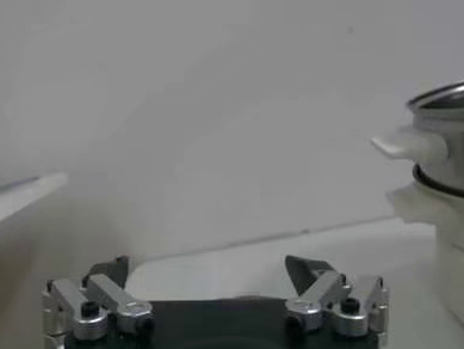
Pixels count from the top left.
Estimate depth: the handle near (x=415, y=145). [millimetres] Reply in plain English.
Seen from the camera, the handle near (x=415, y=145) lies at a depth of 335 mm.
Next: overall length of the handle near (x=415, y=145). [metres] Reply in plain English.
Physically, the handle near (x=415, y=145) is about 0.07 m in length.
